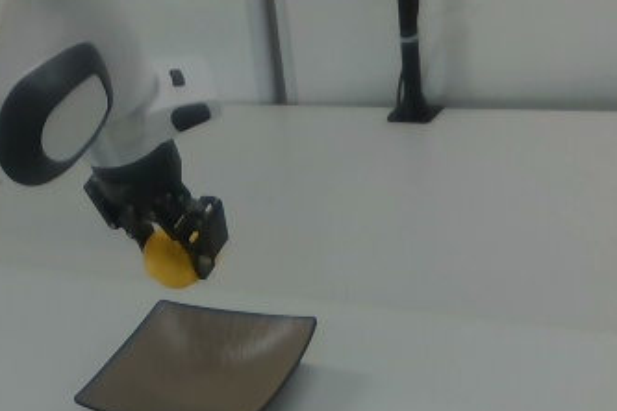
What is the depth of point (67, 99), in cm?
79.8
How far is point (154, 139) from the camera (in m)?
0.913
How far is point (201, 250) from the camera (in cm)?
102.9
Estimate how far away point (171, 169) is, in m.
0.960
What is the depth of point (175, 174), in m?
0.967
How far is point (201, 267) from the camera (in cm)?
105.1
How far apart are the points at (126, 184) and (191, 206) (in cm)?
6.5
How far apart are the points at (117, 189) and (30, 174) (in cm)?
15.0
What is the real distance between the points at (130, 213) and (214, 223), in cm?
7.9
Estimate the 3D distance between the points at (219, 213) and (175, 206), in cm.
4.0
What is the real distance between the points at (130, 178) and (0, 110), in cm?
18.1
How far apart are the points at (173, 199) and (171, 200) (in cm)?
0.3
